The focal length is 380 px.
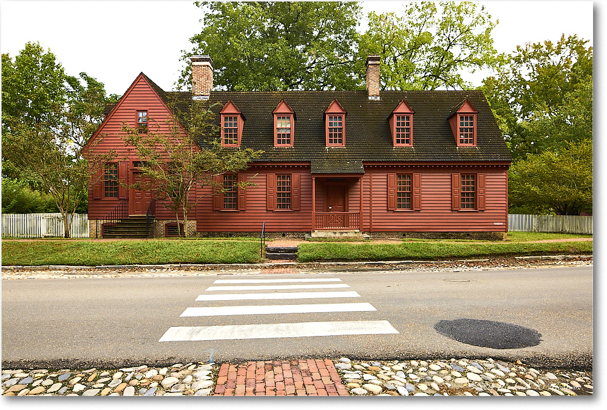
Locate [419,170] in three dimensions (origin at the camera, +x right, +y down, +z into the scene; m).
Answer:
(5.99, -1.76, 19.67)

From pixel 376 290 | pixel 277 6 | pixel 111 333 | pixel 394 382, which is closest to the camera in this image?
pixel 394 382

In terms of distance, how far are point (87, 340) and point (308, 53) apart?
2592 cm

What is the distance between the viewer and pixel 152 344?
16.0ft

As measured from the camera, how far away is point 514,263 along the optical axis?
524 inches

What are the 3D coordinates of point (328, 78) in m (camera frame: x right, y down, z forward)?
(1.81, -9.33, 27.91)

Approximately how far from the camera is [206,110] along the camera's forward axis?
1769 centimetres

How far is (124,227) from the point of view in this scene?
1741cm

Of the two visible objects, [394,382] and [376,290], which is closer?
[394,382]

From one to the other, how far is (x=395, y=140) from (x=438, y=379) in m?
17.5

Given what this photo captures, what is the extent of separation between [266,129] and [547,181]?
51.6 ft

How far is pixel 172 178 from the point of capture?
17328mm

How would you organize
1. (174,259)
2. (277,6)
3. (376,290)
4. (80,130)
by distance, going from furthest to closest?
(277,6) → (80,130) → (174,259) → (376,290)

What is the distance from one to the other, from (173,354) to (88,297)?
4284mm

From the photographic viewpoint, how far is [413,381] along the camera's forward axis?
377 centimetres

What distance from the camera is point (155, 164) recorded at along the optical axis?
666 inches

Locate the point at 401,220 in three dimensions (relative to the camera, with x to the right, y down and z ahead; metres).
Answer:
(5.08, 0.82, 19.69)

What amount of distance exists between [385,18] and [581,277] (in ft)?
78.0

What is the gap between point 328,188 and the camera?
20.0 metres

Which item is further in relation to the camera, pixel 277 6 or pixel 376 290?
pixel 277 6

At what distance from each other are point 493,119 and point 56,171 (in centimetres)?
2155

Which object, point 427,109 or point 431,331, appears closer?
point 431,331

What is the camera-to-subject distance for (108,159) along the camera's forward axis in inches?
695
